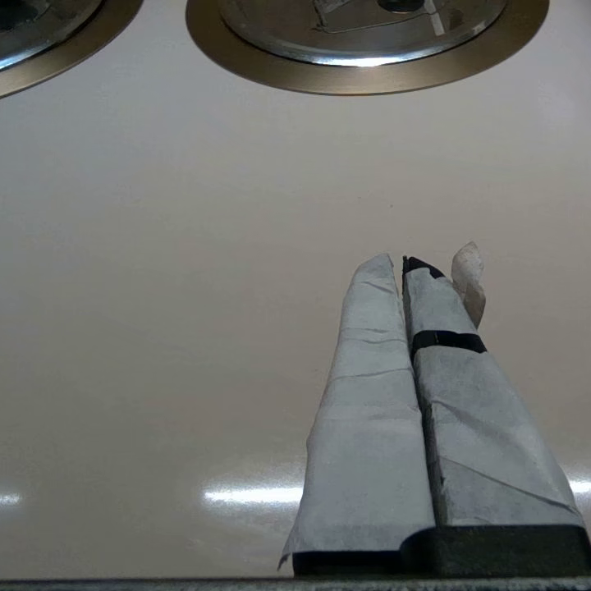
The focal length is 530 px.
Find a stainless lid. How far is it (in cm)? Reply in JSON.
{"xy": [316, 31], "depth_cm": 41.3}
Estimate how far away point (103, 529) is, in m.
0.212
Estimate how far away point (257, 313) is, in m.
0.270
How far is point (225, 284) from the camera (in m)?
0.283
